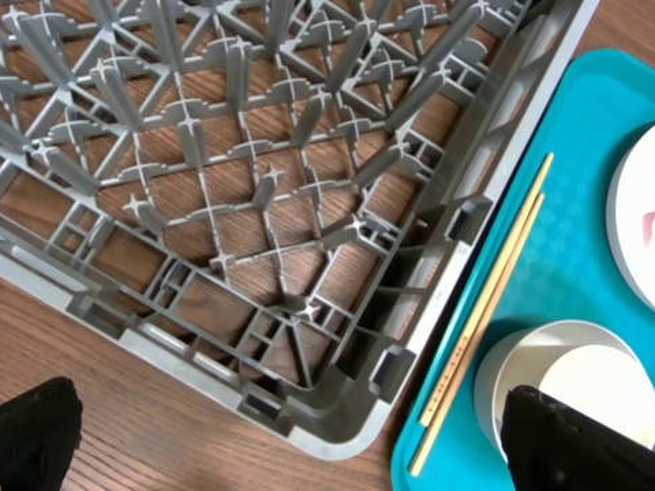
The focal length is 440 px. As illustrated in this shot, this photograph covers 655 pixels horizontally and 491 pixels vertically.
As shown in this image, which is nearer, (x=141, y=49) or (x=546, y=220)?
(x=141, y=49)

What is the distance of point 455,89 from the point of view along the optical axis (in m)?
0.350

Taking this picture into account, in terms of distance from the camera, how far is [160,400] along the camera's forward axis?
0.300 m

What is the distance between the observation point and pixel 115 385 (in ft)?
0.965

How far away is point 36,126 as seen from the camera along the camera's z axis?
11.03 inches

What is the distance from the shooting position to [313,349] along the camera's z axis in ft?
1.049

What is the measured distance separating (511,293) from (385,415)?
0.592 ft

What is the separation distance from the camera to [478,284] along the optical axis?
0.353m

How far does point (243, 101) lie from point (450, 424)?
0.926 feet

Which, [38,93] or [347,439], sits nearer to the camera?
[347,439]

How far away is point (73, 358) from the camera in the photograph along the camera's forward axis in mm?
289

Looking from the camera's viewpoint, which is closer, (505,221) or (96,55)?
(96,55)

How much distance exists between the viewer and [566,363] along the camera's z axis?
0.266 metres

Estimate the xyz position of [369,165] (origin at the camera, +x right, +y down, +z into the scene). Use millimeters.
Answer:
(26, -51, 286)

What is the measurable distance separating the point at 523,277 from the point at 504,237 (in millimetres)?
35

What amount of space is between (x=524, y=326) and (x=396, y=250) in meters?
0.126

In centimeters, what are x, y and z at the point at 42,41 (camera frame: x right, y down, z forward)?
(-15.9, -11.4, 23.5)

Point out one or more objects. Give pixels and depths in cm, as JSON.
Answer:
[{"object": "white cup", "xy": [601, 389], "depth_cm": 26.8}, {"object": "teal serving tray", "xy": [577, 123], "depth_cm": 38.7}, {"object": "grey dish rack", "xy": [264, 205], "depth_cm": 30.1}]
